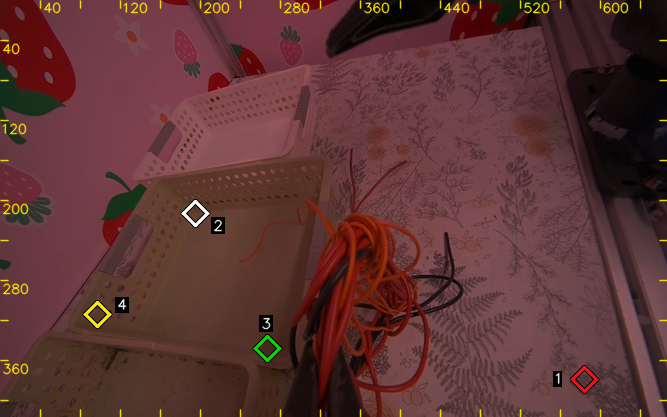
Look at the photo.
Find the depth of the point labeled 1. Approximately 18.7 centimetres.
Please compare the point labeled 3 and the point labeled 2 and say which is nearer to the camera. The point labeled 3.
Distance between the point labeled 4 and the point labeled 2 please That's roughly 18.6 centimetres.
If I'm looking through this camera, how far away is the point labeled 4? It's roughly 28.5 centimetres from the lens.
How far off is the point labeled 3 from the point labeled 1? Approximately 28.7 centimetres.
